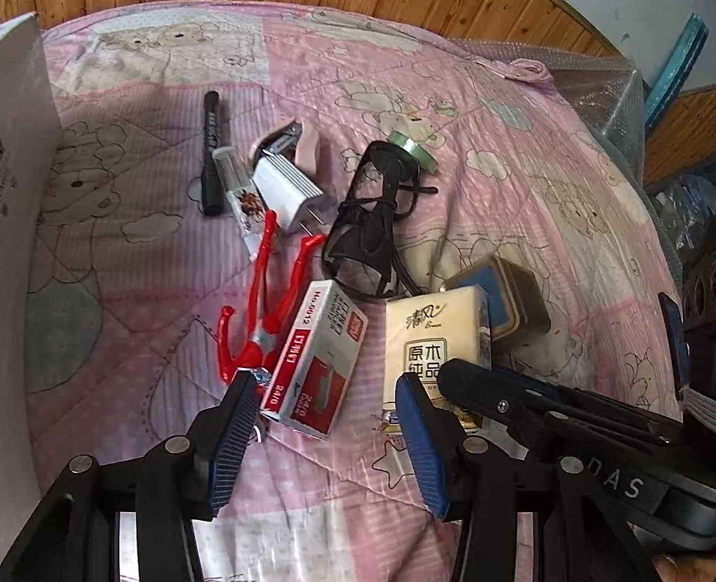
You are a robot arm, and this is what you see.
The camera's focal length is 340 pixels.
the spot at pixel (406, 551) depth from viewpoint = 5.5 inches
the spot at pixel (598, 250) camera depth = 13.5 inches
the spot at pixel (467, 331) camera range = 6.1 inches
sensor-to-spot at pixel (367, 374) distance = 7.2 inches
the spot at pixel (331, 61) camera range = 13.1 inches
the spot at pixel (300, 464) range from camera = 5.9 inches
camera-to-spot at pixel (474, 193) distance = 11.5 inches
